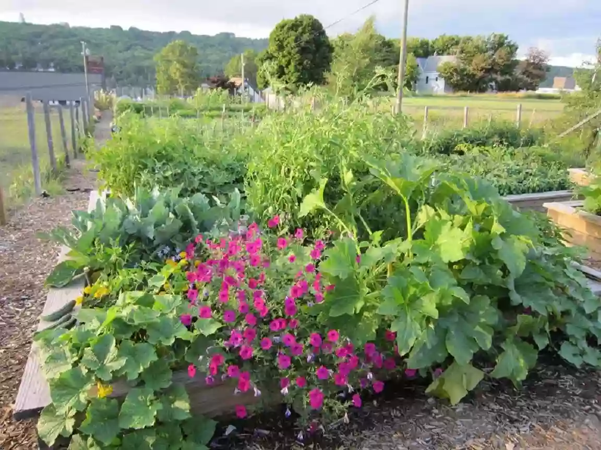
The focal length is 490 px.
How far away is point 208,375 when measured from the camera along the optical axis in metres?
1.65

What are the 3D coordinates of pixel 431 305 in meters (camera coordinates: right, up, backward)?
(0.46, -0.28, -1.71)

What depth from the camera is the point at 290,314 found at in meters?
1.76

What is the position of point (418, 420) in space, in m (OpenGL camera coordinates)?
(0.43, -0.72, -1.80)

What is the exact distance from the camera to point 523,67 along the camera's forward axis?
42.8 m

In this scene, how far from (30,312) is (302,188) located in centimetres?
171

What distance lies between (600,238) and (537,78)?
45981 mm

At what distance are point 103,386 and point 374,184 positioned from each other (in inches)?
61.9

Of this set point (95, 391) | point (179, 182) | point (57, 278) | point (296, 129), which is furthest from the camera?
point (179, 182)

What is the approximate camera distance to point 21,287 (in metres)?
3.12

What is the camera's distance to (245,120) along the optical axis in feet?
16.9

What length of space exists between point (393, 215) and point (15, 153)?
6325 mm

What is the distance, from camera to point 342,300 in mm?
1830

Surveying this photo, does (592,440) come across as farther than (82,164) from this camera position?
No

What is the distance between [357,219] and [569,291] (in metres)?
1.03

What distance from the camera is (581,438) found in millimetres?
1727

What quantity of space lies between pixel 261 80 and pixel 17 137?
6534mm

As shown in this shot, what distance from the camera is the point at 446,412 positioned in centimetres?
183

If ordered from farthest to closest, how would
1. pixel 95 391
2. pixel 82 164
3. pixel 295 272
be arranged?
pixel 82 164, pixel 295 272, pixel 95 391

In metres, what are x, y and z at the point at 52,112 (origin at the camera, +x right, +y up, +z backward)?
(-5.11, 2.33, -10.09)

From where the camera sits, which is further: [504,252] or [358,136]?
[358,136]

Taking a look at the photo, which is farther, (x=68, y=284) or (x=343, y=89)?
(x=343, y=89)

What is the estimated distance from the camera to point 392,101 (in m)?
3.12
